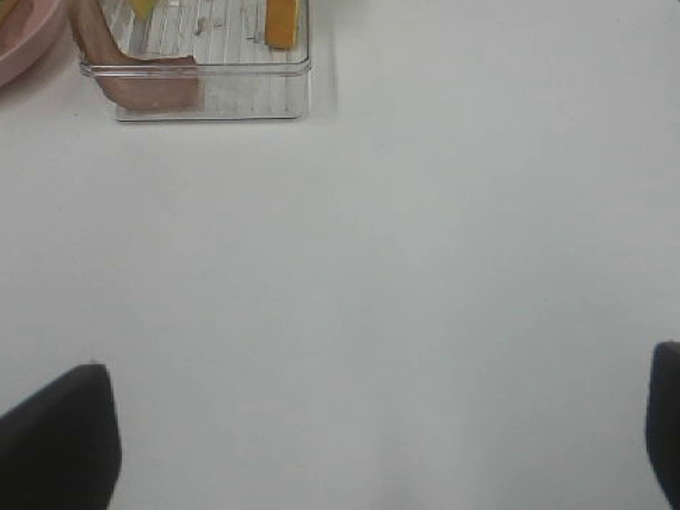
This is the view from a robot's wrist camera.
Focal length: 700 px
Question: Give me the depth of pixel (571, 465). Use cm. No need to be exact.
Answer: 33cm.

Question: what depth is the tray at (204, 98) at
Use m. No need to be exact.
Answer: 0.44m.

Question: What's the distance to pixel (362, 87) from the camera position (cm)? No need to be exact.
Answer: 46cm.

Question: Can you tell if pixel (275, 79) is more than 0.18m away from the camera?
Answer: Yep.

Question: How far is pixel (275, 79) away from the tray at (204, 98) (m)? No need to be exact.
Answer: 0.05m.

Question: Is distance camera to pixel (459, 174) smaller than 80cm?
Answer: Yep.

